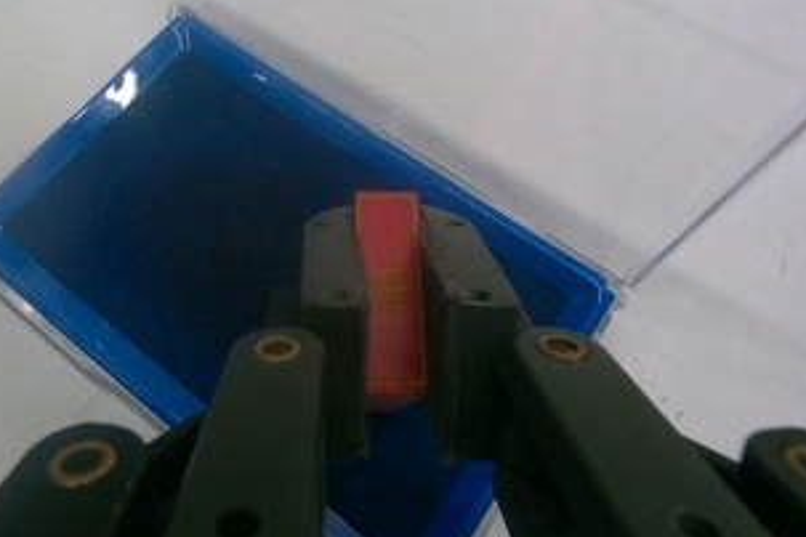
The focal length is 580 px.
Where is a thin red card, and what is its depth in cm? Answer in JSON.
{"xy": [389, 307], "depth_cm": 9.4}
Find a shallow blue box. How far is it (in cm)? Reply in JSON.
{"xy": [168, 174], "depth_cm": 14.3}
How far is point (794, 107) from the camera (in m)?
0.167
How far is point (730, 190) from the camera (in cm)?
15.7
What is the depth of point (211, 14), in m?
0.182
